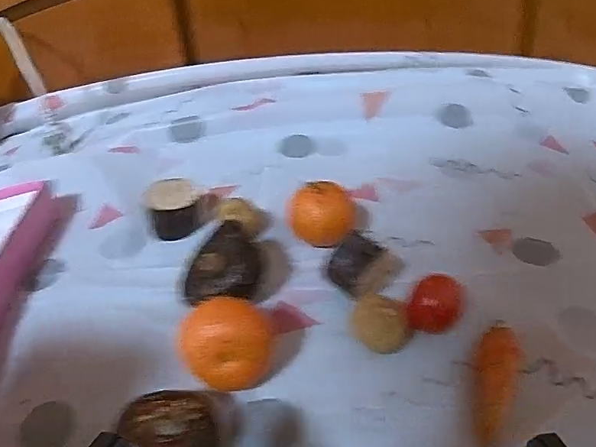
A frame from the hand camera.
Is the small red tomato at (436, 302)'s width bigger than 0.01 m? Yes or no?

yes

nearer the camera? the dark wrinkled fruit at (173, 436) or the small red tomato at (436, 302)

the dark wrinkled fruit

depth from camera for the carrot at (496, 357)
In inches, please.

7.6 in

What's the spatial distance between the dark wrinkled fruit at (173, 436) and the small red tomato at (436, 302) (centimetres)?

12.8 cm

